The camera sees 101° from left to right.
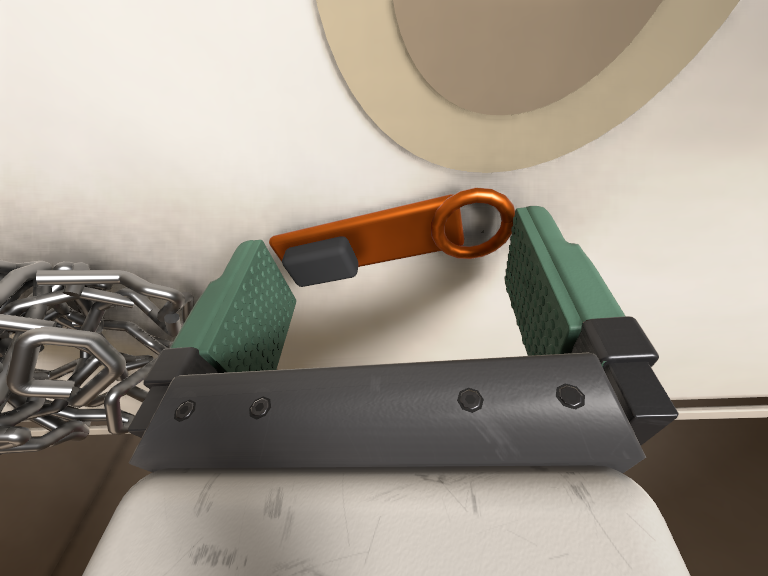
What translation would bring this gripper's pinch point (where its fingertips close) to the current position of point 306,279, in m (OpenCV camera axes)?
(-0.037, 0.007, 0.009)

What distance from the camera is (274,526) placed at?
5.1cm

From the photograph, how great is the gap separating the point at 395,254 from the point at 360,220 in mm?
23

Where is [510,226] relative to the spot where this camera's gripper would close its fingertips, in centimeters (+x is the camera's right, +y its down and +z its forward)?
(4.7, -1.3, -0.8)

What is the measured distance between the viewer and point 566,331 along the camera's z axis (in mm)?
77

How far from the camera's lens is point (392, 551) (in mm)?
46

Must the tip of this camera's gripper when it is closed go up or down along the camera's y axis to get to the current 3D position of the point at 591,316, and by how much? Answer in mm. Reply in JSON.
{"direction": "down", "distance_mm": 18}

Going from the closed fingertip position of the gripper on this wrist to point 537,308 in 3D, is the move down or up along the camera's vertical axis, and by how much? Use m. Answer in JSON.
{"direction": "down", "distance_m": 0.017}

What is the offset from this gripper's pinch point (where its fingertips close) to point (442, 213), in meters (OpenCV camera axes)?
(0.020, -0.017, -0.011)

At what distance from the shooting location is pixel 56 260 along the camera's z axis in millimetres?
161

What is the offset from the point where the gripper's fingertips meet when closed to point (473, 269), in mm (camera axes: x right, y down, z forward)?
(42, 2, 24)

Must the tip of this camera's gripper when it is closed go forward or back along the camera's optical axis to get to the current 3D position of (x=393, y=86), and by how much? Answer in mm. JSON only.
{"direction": "back", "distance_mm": 34}

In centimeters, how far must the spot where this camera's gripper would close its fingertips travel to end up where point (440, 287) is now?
4.5

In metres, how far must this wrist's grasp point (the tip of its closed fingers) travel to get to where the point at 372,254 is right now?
0.01

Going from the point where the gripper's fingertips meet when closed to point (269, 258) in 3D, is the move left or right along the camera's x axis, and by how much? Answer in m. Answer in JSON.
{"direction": "left", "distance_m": 0.048}

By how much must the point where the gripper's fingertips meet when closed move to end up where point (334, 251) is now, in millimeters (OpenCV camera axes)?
(-22, -4, -2)

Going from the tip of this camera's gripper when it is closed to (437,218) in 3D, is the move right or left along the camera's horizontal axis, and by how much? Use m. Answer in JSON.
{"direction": "right", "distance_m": 0.019}

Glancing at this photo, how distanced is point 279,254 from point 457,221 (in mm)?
80

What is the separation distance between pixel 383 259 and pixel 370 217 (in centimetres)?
2.2

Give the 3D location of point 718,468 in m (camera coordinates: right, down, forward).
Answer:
(1.319, 0.712, 1.244)
